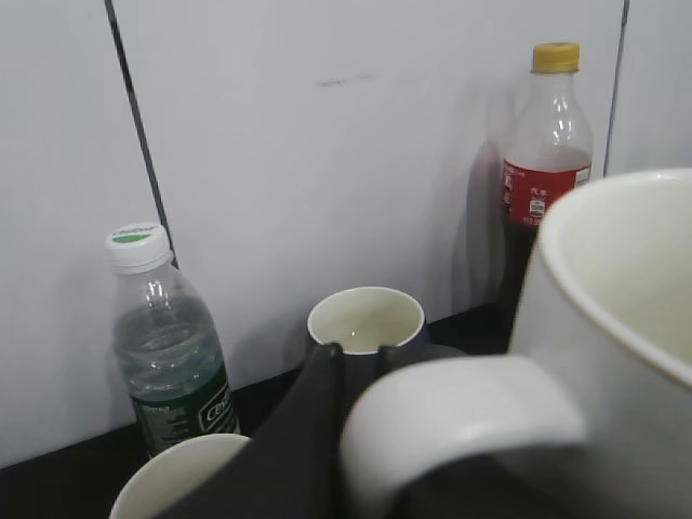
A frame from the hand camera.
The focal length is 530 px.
The estimated depth of pixel (204, 109) from the camera is 32.6 cm.
From the lens, pixel (442, 176) is about 42.1 cm away.
The distance from the camera to pixel (131, 242) comes out to 26.8 cm.
Pixel (575, 180) lies at a distance from pixel (85, 227) of about 32.3 cm.
The z-distance from the camera to pixel (85, 227) is 31.9 cm.
The z-distance from the camera to pixel (15, 216) is 30.2 cm.
Seen from the camera, pixel (575, 180) lies at a depth of 37.6 cm.
